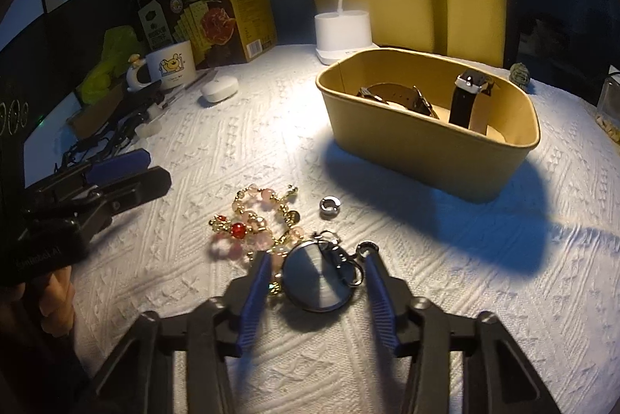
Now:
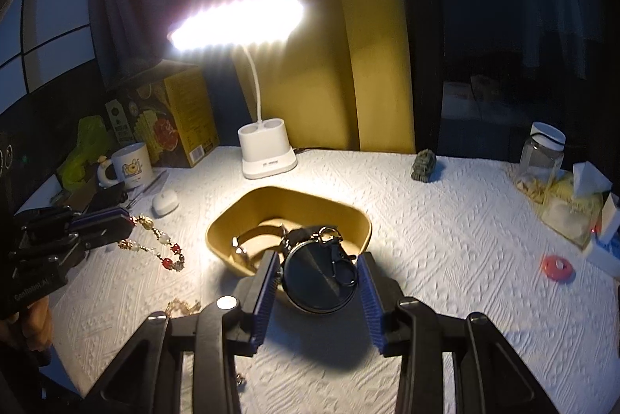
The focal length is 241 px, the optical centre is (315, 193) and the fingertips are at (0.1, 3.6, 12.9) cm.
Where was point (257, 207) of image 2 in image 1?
[367, 70]
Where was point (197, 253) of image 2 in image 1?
[277, 131]
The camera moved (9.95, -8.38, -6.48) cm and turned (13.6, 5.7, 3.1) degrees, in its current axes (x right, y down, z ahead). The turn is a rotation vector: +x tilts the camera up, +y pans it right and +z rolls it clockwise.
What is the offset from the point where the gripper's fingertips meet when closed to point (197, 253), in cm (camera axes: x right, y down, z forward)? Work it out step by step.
Match in image 1: (277, 131)
Lens distortion: too large to triangulate
Estimated depth ≈ 29.1 cm
Right of the camera ≈ -16.0 cm
Down from the camera ≈ 8.1 cm
From the fingertips = (right, down, depth) − fingertips = (-16.0, 8.1, 29.1) − (0.1, 3.6, 12.9) = (-16.1, 4.5, 16.2) cm
Is that point where the fingertips would close? no
